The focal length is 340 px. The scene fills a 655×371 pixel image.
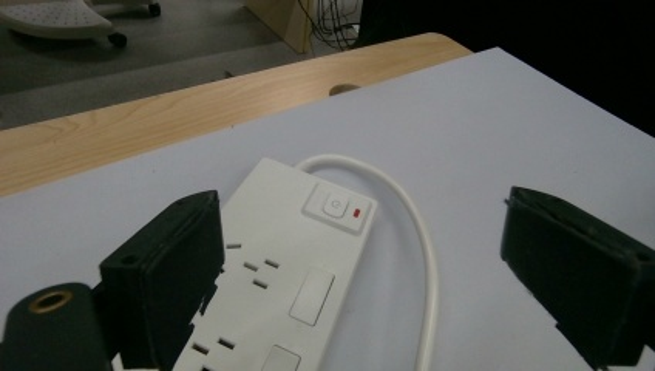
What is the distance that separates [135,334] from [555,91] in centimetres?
48.7

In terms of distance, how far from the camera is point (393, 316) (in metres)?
0.20

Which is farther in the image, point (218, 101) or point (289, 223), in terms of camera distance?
point (218, 101)

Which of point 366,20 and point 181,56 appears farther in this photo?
point 181,56

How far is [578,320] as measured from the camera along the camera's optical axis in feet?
0.23

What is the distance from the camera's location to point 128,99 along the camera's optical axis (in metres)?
1.25

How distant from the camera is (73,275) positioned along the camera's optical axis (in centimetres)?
18.4

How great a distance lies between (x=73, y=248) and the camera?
194 mm

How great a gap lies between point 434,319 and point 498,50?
434mm

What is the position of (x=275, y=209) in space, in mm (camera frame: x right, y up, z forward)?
(-31, -14, 202)

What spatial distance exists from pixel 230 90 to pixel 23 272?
0.23 m

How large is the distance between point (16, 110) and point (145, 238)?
1.50m

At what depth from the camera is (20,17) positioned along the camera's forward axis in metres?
1.30

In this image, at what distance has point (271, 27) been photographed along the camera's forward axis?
69.36 inches

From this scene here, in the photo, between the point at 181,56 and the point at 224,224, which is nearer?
the point at 224,224

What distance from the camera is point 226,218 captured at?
0.19 meters

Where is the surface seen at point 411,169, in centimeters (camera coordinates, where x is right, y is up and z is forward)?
(7.0, 1.4, 28.0)

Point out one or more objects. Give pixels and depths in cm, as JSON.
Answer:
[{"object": "strip", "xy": [286, 263], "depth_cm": 18.0}]
